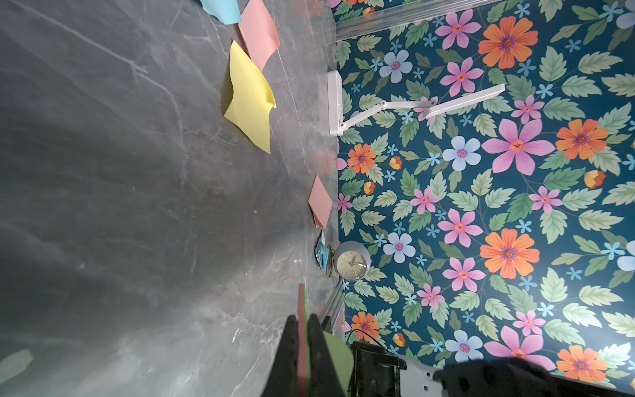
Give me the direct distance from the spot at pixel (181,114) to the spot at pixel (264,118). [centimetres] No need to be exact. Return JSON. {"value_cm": 11}
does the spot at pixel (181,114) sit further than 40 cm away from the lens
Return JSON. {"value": false}
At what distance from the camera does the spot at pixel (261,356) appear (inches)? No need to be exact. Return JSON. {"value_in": 10}
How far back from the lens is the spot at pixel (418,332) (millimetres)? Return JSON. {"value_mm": 666}
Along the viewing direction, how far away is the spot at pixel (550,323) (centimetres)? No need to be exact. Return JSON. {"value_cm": 56}
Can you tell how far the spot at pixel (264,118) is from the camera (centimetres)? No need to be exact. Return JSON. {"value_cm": 25}
